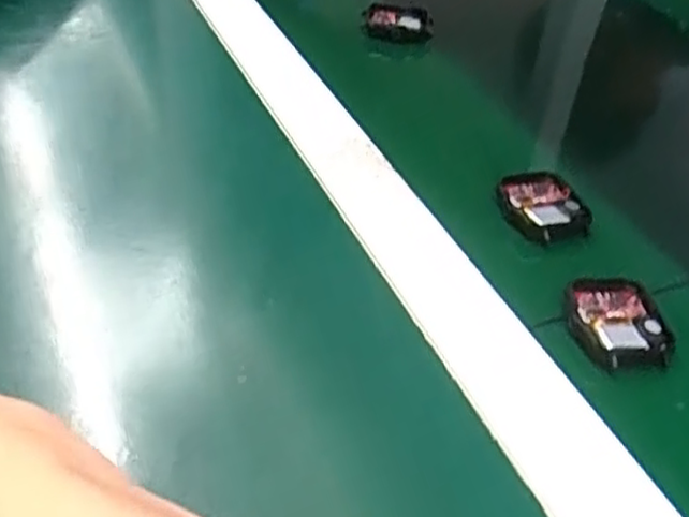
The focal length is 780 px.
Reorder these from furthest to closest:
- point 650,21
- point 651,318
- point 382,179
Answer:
point 650,21, point 382,179, point 651,318

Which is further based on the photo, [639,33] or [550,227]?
[639,33]

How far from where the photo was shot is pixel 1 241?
33.8 centimetres

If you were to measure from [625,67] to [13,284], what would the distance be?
3.584 ft

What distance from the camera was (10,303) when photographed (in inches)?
12.39

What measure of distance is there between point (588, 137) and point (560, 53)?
0.49m

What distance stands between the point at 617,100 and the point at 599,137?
96 mm

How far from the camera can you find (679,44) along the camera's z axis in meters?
1.18

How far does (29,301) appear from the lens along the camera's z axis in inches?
12.44

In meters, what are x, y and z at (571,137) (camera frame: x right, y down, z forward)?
(0.389, -0.207, 1.329)

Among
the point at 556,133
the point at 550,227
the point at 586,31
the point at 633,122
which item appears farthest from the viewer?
the point at 633,122

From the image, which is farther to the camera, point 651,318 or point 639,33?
point 639,33

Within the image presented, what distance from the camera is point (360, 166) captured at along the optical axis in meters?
0.41

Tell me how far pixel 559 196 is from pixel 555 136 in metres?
0.60

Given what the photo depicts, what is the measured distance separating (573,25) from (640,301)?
1.967 feet

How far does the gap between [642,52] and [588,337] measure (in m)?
1.00

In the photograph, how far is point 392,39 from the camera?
20.49 inches

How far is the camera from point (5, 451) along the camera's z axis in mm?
204

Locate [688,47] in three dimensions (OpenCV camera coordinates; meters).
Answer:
(0.533, -0.327, 1.202)

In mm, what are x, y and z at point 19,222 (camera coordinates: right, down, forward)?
(-144, -16, 345)

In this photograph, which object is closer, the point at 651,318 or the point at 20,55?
the point at 651,318

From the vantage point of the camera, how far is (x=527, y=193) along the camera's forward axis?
38.8cm

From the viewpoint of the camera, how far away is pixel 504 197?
1.242 feet
